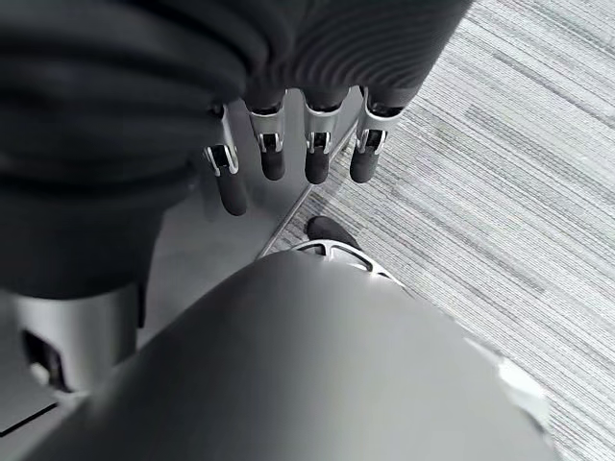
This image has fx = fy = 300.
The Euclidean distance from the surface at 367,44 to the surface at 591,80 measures 77 cm.
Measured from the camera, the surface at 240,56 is 6 cm away.
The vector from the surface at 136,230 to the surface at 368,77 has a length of 7 cm.
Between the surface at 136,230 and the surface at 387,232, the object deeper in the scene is the surface at 387,232.
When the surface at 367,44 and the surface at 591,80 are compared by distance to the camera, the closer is the surface at 367,44.
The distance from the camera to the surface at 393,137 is 60 cm.
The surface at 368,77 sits 8 cm from the camera.
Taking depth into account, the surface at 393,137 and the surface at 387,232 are 19 cm apart.
